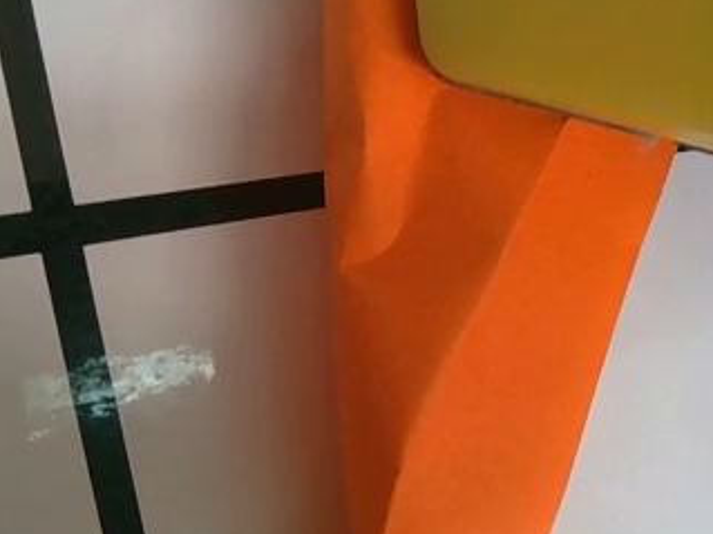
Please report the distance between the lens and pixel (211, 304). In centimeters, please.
approximately 9.1 cm
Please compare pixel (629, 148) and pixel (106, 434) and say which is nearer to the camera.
pixel (106, 434)
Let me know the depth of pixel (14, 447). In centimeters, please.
approximately 8.0 cm
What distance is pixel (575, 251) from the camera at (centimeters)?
approximately 10.5 cm
